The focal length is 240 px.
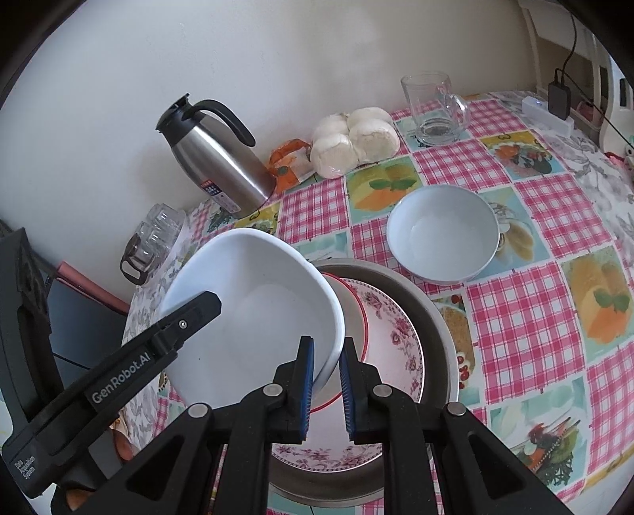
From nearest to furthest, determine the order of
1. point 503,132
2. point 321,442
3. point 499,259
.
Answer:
point 321,442 < point 499,259 < point 503,132

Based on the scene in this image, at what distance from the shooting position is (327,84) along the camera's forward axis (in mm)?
404

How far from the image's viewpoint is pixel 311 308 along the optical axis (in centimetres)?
14.6

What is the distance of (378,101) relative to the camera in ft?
1.427

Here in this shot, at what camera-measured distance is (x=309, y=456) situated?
0.560 feet

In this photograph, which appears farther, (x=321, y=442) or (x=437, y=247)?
(x=437, y=247)

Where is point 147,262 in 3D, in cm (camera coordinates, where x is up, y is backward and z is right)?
(5.2, -59.8, -52.6)

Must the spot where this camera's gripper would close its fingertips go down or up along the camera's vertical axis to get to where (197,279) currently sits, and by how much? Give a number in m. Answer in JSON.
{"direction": "up", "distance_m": 0.037}

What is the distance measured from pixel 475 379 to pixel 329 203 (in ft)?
1.023

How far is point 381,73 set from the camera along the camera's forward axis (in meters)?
0.374

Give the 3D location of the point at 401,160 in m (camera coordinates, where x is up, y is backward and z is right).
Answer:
(0.191, -0.343, 0.129)

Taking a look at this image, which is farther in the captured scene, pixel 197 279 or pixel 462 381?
pixel 462 381

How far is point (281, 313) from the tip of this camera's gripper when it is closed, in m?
0.044

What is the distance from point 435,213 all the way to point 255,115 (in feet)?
1.551

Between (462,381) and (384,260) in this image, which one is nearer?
(462,381)

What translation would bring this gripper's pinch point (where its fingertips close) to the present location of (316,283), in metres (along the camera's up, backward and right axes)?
(0.035, 0.008, -0.004)

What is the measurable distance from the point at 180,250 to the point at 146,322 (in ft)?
0.712

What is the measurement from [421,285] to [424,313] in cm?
7.6

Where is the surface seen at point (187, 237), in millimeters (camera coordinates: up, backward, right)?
(113, -582, -363)

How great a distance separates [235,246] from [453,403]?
13.9 centimetres

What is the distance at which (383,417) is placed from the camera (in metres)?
0.068

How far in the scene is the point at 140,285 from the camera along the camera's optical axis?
0.594m

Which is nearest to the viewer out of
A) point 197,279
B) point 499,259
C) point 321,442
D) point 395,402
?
point 395,402

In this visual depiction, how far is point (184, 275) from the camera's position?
0.136 meters

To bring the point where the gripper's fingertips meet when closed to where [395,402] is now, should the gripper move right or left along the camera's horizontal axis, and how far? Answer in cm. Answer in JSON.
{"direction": "right", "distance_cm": 2.3}

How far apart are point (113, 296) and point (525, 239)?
190.6 cm

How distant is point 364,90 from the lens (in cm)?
41.3
